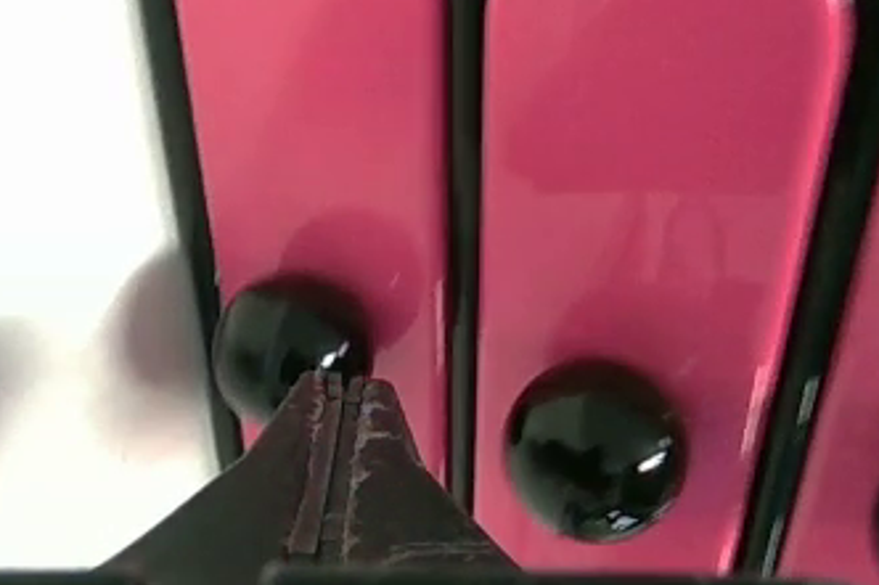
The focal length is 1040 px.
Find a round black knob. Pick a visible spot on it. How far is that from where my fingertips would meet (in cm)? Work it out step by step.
Where the fingertips would meet: at (347, 397), depth ≈ 14.9 cm
Round black knob: at (597, 443), depth ≈ 16.7 cm
Forward = object depth - fingertip depth = 16.7 - 14.9 = 1.8 cm
Right of the fingertips ≈ 3.9 cm
Down from the fingertips ≈ 1.0 cm
Total distance = √(forward² + right² + down²) = √(1.8² + 3.9² + 1.0²) = 4.4 cm
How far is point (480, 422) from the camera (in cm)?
19.5
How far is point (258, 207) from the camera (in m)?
0.195
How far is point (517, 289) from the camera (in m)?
0.176
